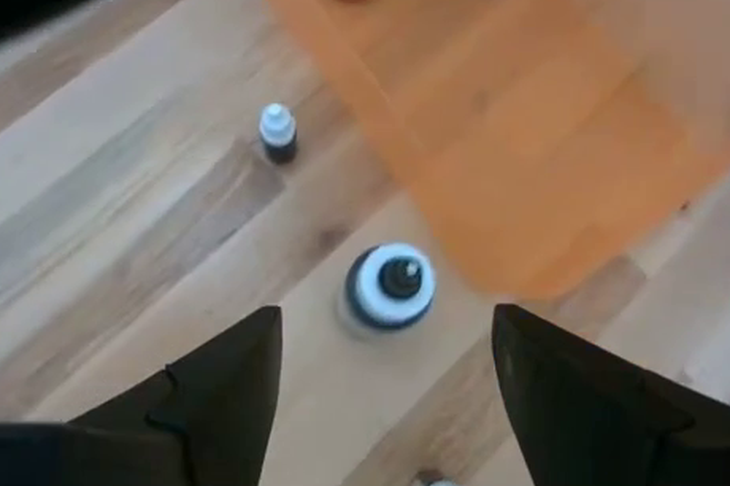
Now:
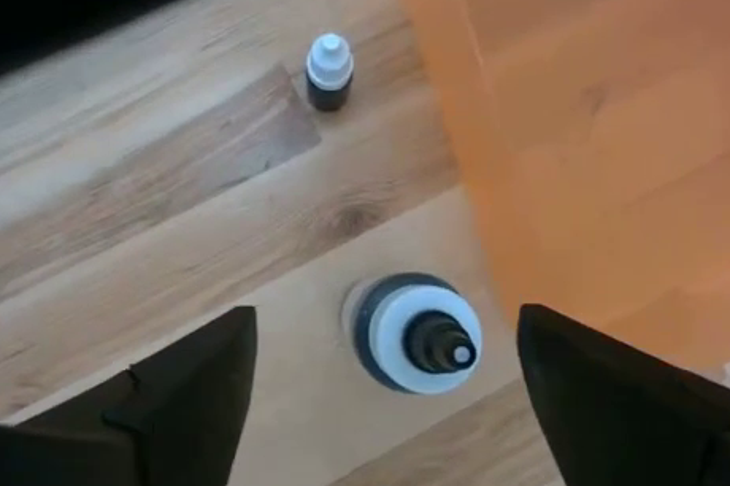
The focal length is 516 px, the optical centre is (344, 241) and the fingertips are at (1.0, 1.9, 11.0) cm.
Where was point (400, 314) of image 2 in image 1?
[374, 269]
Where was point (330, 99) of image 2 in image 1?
[285, 152]
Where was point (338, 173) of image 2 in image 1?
[306, 207]
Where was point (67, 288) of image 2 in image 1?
[116, 353]
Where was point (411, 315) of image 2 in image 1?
[381, 265]
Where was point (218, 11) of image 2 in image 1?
[182, 112]
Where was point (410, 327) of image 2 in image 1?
[381, 271]
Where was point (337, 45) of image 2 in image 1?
[279, 110]
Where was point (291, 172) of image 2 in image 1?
[269, 216]
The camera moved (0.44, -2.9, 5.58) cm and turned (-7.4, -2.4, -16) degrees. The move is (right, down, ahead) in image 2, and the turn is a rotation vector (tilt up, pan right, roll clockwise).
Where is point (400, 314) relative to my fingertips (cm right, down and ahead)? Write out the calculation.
In image 1: (374, 269)
Lens distortion: small
With the camera's turn undone = (374, 269) rotated by (7.4, 2.4, 16) degrees = (396, 213)
Shift in y = 213 - 314 = -101 px
Pixels from centre = 213 - 241 = -28 px
Depth = (focal length * move down - pixels from centre * move ahead) / shift = (516 * (-2.9) - (-28) * 5.58) / (-101) = (-1496.4 - (-156.24)) / (-101) = -1340.16 / (-101) = 13.3 cm
Right of the camera = (x - centre x) * depth / focal length = (400 - 344) * 13.3 / 516 = 1.4 cm
Down from the camera = (y - centre y) * depth / focal length = (314 - 241) * 13.3 / 516 = 1.9 cm
From the fingertips = (right, down, depth) - fingertips = (1.4, 1.9, 13.3) - (1.0, 1.9, 11.0) = (0.4, 0.0, 2.3) cm
Between the fingers? no
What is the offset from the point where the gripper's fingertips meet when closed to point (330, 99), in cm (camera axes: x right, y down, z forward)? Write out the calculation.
In image 1: (285, 152)
Lens distortion: small
With the camera's turn undone = (285, 152) rotated by (7.4, 2.4, 16) degrees = (342, 72)
Shift in y = 72 - 99 = -27 px
Pixels from centre = 72 - 241 = -169 px
Depth = (focal length * move down - pixels from centre * move ahead) / shift = (516 * (-2.9) - (-169) * 5.58) / (-27) = (-1496.4 - (-943.02)) / (-27) = -553.38 / (-27) = 20.5 cm
Right of the camera = (x - centre x) * depth / focal length = (330 - 344) * 20.5 / 516 = -0.6 cm
Down from the camera = (y - centre y) * depth / focal length = (99 - 241) * 20.5 / 516 = -5.6 cm
From the fingertips = (right, down, depth) - fingertips = (-0.6, -5.6, 20.5) - (1.0, 1.9, 11.0) = (-1.6, -7.5, 9.5) cm
Between the fingers? no
